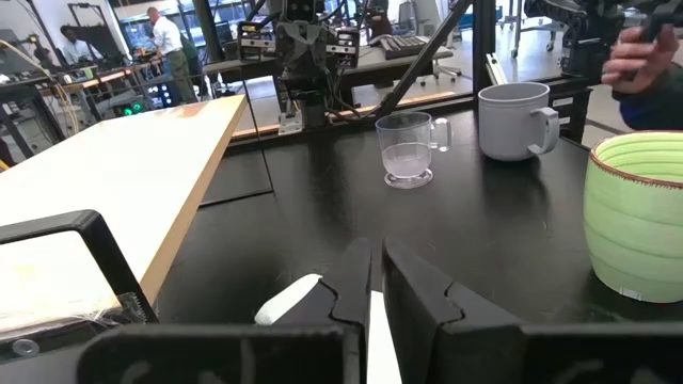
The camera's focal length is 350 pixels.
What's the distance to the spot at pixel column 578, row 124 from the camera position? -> 76.2 centimeters.
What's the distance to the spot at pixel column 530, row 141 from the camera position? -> 44.1 centimeters.
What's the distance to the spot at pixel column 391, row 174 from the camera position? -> 48.0 centimeters.
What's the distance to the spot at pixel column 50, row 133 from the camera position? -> 364.1 centimeters.
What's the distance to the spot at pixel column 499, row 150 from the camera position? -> 46.5 centimeters.
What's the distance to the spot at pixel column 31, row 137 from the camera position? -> 360.9 centimeters.
